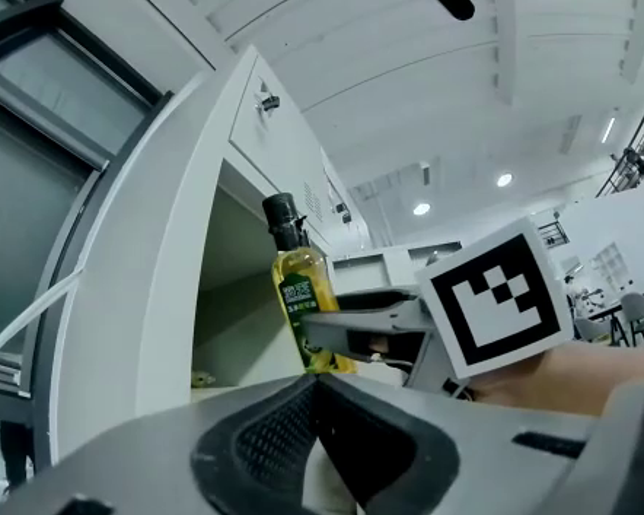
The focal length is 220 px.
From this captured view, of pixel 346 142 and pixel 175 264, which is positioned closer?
pixel 175 264

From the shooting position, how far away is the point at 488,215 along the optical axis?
15.892 feet

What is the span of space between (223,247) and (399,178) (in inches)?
188.34

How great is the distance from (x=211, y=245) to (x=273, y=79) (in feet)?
1.45

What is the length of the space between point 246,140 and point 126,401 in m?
0.28

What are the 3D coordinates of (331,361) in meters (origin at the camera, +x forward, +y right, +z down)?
(0.191, 0.009, 0.096)

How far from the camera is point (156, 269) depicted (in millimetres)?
105

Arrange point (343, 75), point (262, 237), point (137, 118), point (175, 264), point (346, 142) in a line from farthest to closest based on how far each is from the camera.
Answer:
point (346, 142) > point (343, 75) > point (137, 118) > point (262, 237) > point (175, 264)

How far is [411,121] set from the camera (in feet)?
5.50

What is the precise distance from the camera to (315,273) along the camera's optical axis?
0.20 meters

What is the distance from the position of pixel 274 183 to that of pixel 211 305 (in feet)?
1.27

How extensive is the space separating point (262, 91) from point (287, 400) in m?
0.49

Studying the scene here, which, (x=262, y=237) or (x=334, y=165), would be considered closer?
(x=262, y=237)

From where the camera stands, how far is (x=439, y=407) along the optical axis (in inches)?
2.46

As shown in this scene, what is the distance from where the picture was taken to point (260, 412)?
6.4cm

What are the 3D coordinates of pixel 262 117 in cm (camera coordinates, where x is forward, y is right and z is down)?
(31.5, -9.3, -22.7)

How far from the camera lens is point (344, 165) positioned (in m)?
1.88

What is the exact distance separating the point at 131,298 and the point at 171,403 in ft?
0.23

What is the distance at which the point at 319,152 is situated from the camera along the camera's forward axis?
63.2 cm

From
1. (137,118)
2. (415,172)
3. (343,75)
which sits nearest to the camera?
(137,118)

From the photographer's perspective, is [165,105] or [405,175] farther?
[405,175]

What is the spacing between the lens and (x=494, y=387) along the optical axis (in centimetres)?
10.0

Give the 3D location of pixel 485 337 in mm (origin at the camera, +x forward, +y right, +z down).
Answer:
(92, 82, 39)
